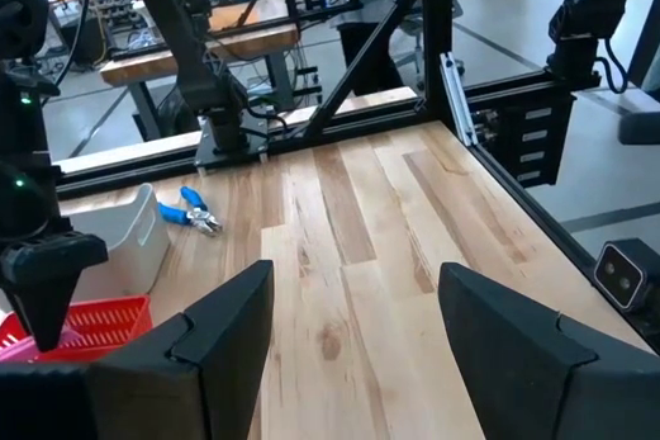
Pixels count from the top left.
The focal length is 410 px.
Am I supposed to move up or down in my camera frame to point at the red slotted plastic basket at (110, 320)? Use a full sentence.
To be aimed dead at the red slotted plastic basket, I should move in my camera view down.
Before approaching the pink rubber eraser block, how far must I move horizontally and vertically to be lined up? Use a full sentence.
To aim the arm at the pink rubber eraser block, jog it 0.293 meters to the left and 0.195 meters down.
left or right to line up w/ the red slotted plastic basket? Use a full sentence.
To grasp the red slotted plastic basket, the jaws have to slide left.
